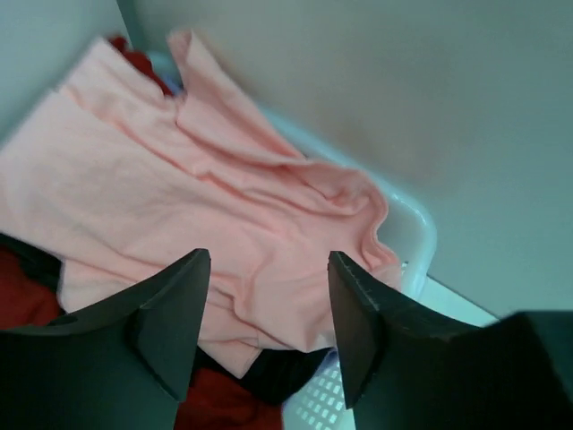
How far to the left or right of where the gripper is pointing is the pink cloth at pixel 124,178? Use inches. left by 4.9 in
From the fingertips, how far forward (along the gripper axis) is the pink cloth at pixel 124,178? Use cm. 12.6 cm
